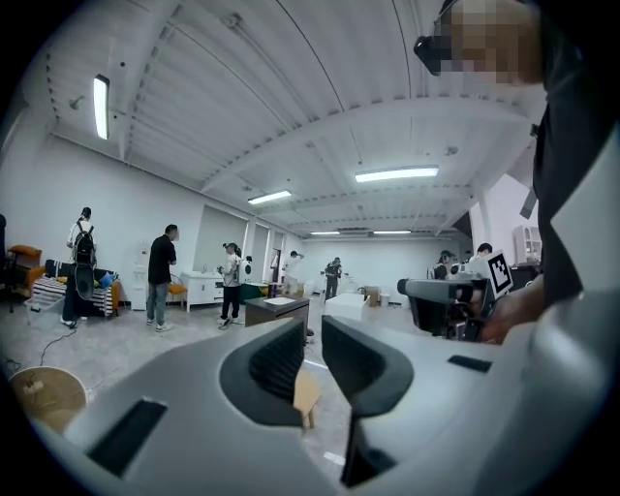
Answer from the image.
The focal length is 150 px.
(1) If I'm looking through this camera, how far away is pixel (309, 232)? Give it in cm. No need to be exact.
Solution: 581 cm or so.
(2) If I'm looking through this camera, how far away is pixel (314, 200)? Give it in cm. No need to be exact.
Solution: 344 cm or so.
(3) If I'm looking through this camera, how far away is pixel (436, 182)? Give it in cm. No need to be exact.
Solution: 205 cm or so.
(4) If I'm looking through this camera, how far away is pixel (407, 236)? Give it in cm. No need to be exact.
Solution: 473 cm or so.
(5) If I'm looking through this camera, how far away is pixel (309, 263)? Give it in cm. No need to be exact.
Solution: 628 cm or so.
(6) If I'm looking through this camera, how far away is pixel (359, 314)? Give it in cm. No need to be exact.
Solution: 241 cm or so.
